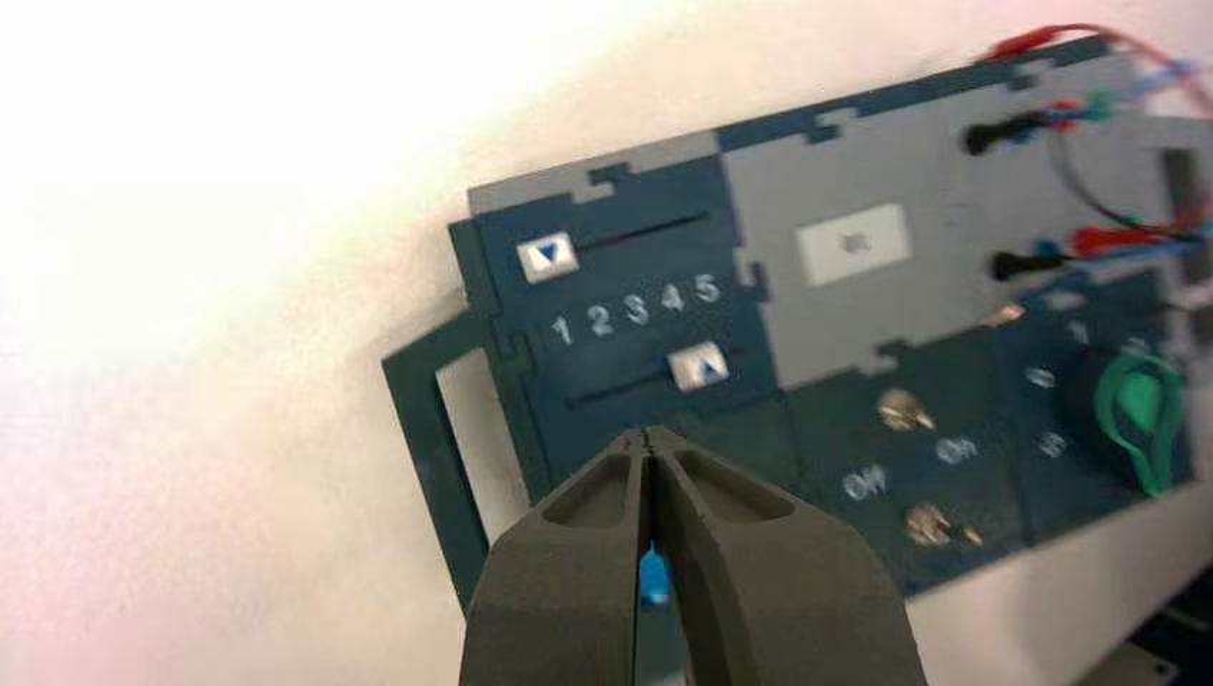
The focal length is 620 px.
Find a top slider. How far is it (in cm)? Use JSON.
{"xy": [547, 259], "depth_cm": 21.9}
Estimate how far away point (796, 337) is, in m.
0.255
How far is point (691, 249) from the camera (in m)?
0.244
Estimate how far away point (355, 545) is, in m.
0.309
